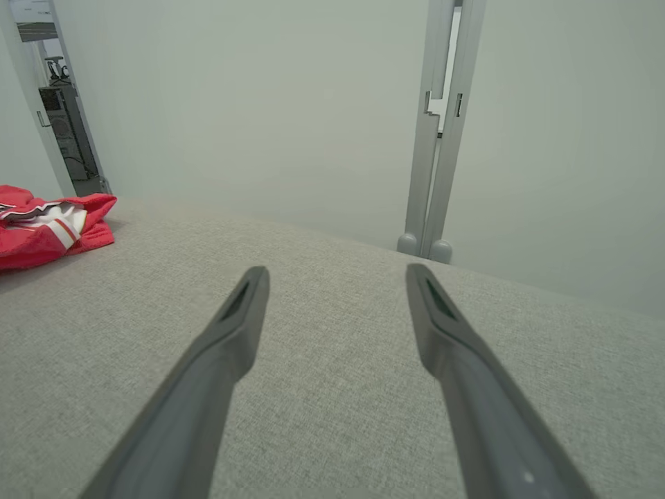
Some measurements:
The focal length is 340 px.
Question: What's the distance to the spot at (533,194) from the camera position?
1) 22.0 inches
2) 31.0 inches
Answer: 1

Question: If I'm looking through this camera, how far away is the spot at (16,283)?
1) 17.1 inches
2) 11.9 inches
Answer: 2

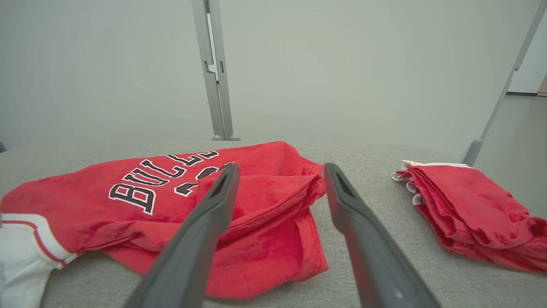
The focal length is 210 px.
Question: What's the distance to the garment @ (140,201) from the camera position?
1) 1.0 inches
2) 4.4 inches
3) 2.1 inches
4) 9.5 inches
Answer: 4

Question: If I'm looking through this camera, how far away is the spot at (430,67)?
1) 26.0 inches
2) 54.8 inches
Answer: 1

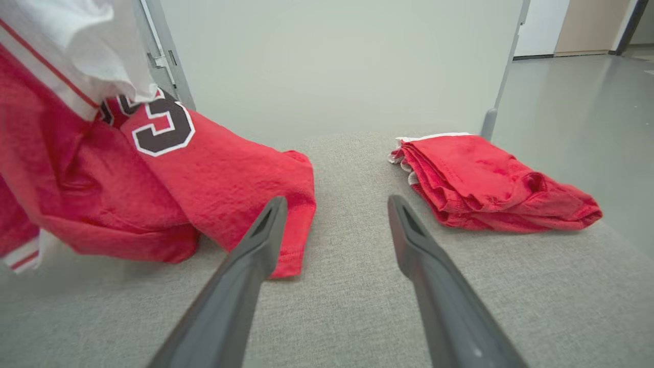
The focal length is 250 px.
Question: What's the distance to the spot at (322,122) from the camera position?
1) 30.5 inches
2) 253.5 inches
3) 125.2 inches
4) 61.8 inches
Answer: 1

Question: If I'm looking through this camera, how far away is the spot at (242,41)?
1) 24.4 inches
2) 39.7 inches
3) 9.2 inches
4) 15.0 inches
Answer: 1

